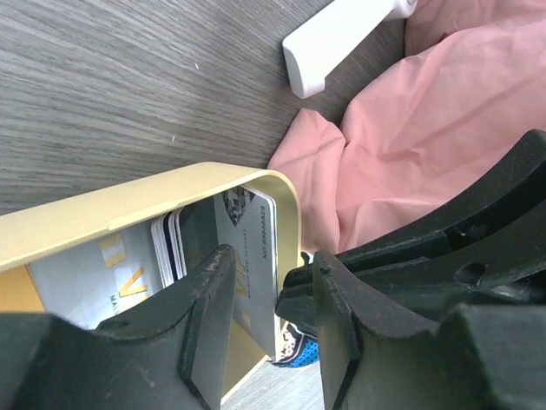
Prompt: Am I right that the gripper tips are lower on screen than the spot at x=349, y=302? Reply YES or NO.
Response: NO.

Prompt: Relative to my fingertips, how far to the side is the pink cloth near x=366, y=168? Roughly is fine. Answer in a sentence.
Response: It's 7 cm right.

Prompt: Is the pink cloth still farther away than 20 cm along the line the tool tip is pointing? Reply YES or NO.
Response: NO

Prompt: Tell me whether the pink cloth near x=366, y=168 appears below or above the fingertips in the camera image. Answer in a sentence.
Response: In the camera image, the pink cloth near x=366, y=168 is above the fingertips.

